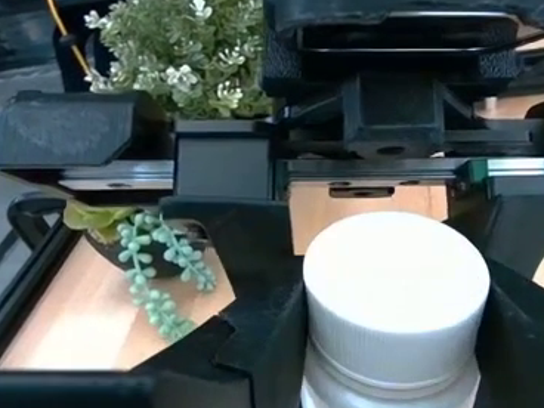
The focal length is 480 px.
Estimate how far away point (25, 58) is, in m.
3.22
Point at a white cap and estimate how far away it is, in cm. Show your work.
Position in the image: (395, 272)
Endpoints: (396, 212), (396, 388)
Apparent size = 388 - 212 = 176 px
Actual size ≈ 3.9 cm
Depth = focal length * actual size / apparent size = 480 * 3.9 / 176 = 10.6 cm
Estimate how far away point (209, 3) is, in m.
0.34
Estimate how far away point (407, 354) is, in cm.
8.9
